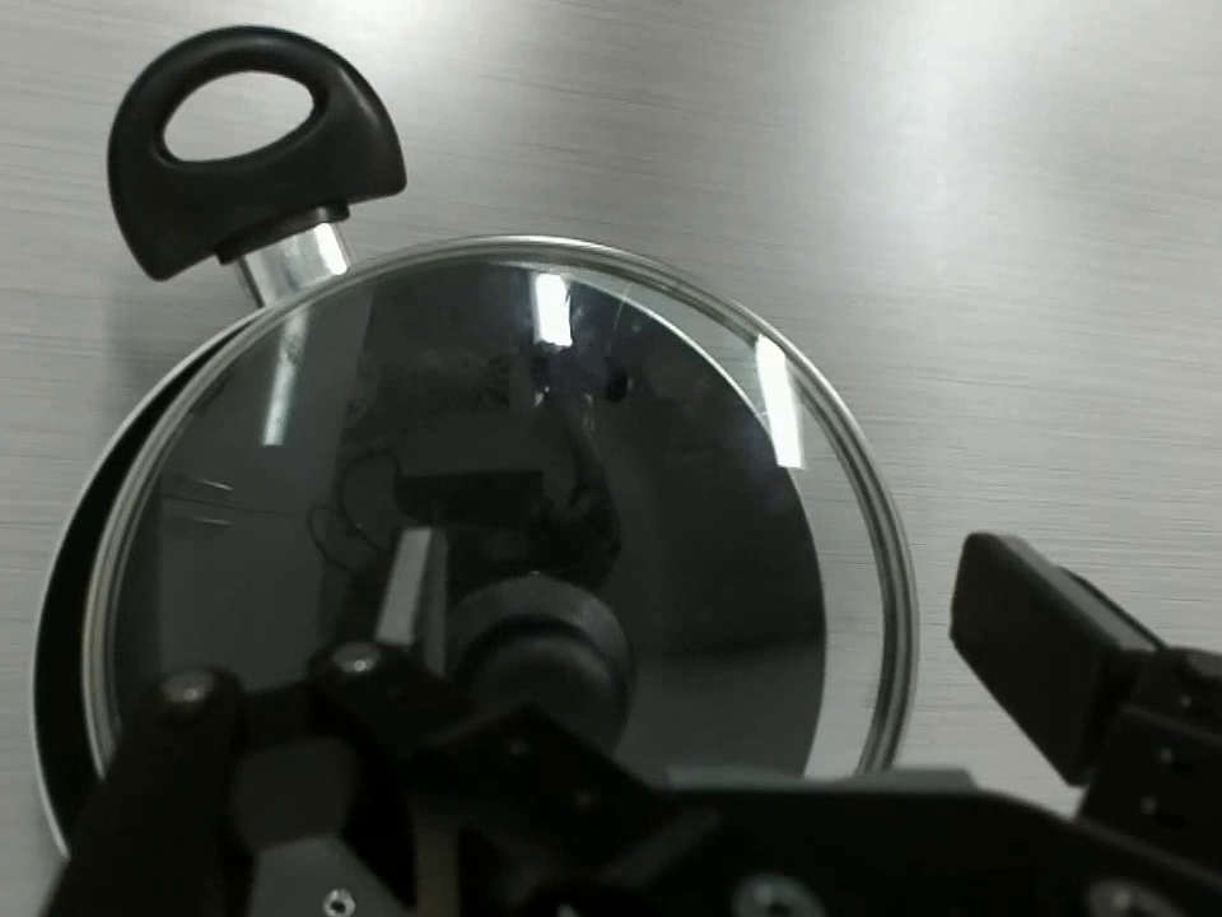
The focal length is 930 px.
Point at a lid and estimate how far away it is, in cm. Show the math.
Position in the image: (504, 424)
Edge pixels: (123, 494), (897, 519)
Size in the image = √((897 - 123)² + (519 - 494)²) = 774 px
Physical size ≈ 22.9 cm
Depth = focal length × physical size / size in the image = 930 × 22.9 / 774 = 27.5 cm
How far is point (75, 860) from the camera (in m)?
0.084
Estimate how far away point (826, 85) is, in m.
0.422
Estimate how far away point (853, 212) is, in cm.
43.0
